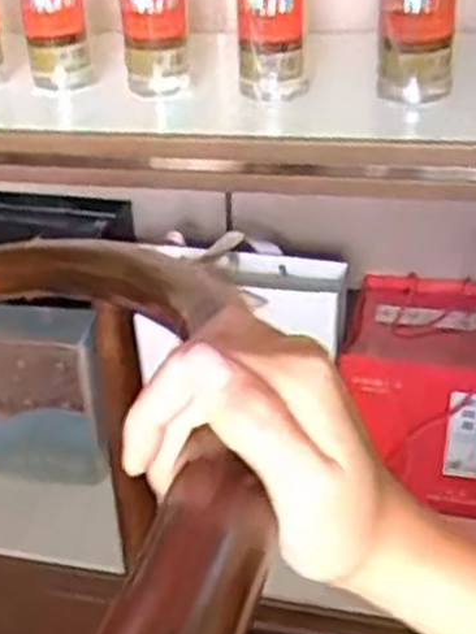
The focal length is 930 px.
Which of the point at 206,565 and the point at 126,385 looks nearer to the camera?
the point at 206,565

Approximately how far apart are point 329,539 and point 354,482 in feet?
0.071

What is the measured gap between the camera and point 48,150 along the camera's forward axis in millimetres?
895

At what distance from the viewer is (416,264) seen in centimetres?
125.5

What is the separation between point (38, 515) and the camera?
1.306m

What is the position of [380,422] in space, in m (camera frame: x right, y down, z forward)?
(0.174, 0.131, 1.149)

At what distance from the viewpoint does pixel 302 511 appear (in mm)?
294

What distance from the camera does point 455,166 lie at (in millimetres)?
813

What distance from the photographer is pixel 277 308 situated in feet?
3.614

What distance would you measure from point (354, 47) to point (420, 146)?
415 millimetres

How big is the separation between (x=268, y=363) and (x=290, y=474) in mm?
36

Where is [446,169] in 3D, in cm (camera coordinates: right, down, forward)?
(17.8, -12.5, 81.7)

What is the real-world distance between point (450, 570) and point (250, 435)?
0.318 ft

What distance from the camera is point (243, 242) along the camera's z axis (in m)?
1.171

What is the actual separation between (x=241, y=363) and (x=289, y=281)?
0.878 m

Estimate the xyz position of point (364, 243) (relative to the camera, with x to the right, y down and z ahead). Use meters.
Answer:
(0.166, -0.095, 1.245)

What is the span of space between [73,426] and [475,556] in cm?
92.5

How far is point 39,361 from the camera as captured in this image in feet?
3.802

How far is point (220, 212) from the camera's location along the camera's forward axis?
48.86 inches
